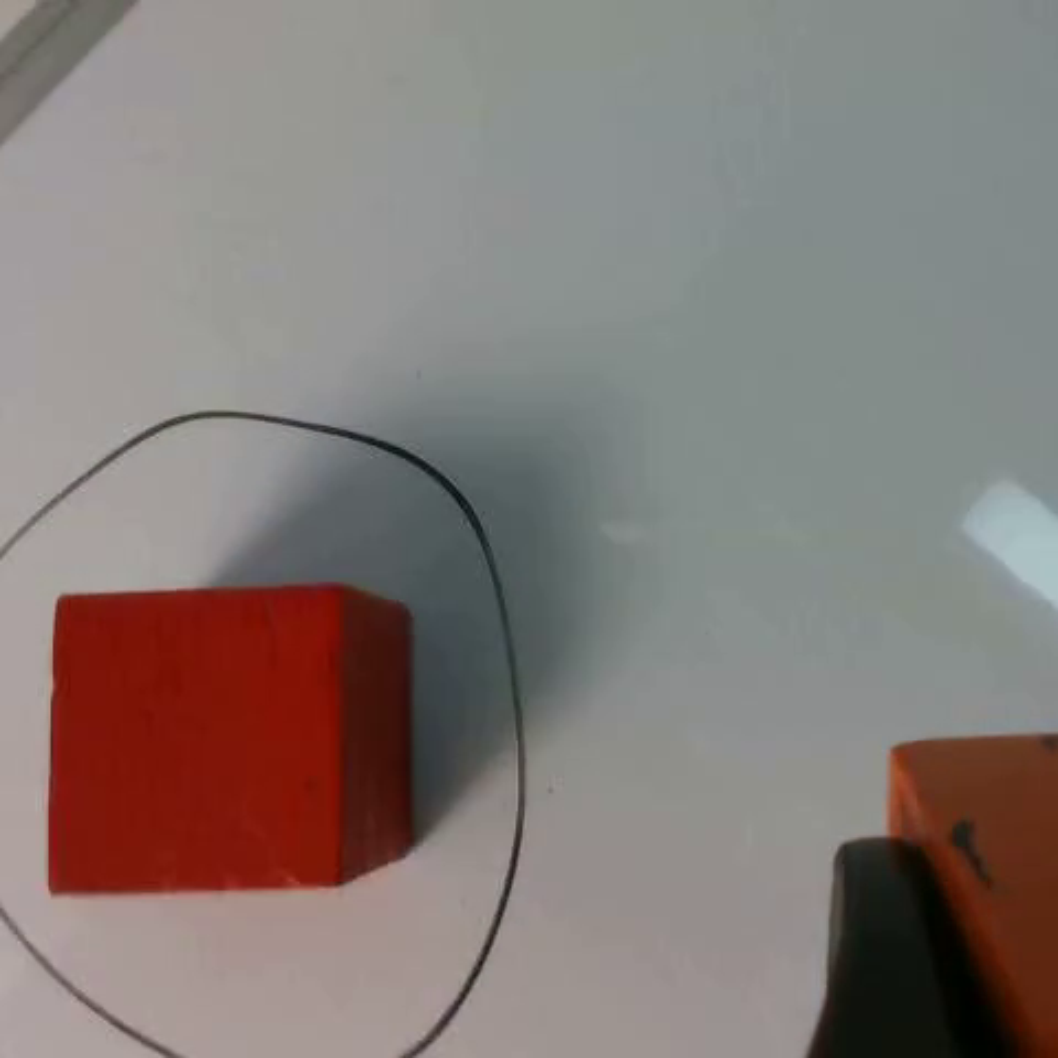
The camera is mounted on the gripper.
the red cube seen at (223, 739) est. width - 49 millimeters
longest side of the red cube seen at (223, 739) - 70 millimeters
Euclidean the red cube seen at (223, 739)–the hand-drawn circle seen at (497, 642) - 73 millimeters
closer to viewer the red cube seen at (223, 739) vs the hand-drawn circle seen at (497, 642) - the red cube
